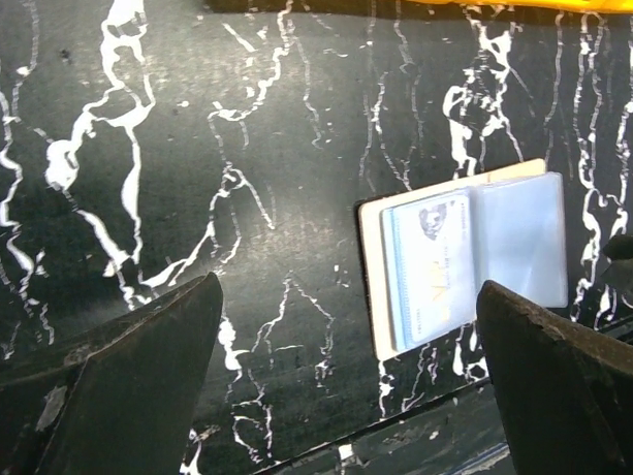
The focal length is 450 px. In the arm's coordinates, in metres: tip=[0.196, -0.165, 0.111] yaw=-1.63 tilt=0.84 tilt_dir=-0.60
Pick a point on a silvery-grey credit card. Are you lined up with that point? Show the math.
Silvery-grey credit card: at (425, 226)
Where the gripper would land if it went straight down: (253, 235)
Offset right in the image ≈ 0.105 m
Offset up in the image ≈ -0.002 m
Image right, in the arm's axes = (cos(yaw), sin(yaw)) = (cos(-1.63), sin(-1.63)) = (-0.059, -0.998)
Image up, in the arm's axes = (-sin(yaw), cos(yaw)) = (0.998, -0.059)
Move = offset right × image right + offset up × image up = 0.105 × (-0.059, -0.998) + (-0.002) × (0.998, -0.059) = (-0.008, -0.105) m
New position = tip + move = (0.196, -0.165) + (-0.008, -0.105) = (0.188, -0.270) m
Distance to move = √((-0.008)² + (-0.105)²) = 0.105 m
Lined up (within 0.02 m)? 0.105 ≥ 0.02, so no
